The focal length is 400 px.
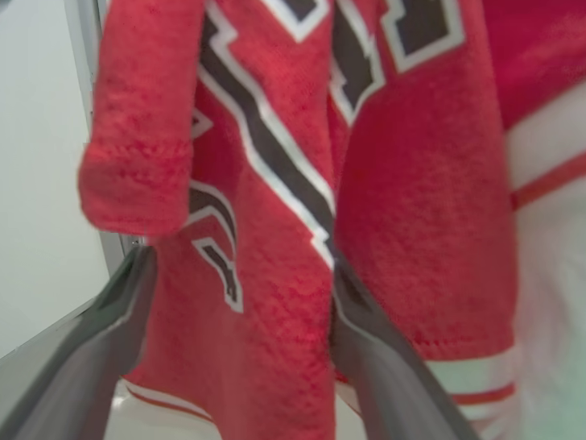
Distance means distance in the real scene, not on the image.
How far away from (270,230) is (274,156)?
0.01 metres

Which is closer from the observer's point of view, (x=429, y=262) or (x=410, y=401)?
(x=410, y=401)

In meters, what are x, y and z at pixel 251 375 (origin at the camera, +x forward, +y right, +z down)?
(0.092, -0.010, 0.037)

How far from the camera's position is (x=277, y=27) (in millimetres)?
77

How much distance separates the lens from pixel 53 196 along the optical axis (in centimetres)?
66.3

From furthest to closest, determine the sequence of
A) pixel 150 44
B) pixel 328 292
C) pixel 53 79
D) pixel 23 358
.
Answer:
pixel 23 358 > pixel 53 79 > pixel 328 292 > pixel 150 44

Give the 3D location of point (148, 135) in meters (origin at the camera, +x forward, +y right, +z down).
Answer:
(0.068, -0.026, -0.015)

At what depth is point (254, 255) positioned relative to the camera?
0.280ft

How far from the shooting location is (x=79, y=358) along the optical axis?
6.7 cm

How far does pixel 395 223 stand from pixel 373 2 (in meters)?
0.05

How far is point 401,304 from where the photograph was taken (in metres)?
0.11

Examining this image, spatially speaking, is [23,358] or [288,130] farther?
[23,358]

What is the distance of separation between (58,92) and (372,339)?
2.409ft

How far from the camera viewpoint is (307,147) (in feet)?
0.27

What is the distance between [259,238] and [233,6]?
0.152 feet

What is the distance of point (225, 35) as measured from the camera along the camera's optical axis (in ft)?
0.25

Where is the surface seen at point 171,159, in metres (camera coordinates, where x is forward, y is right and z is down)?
(0.072, -0.023, -0.011)

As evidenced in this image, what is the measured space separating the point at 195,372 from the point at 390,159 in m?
0.08

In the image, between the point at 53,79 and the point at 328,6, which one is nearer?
the point at 328,6

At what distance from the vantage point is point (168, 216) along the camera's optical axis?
0.251ft

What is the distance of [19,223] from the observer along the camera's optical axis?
2.004 feet

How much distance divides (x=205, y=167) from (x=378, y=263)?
50mm

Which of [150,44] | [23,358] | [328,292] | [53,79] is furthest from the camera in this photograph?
[23,358]
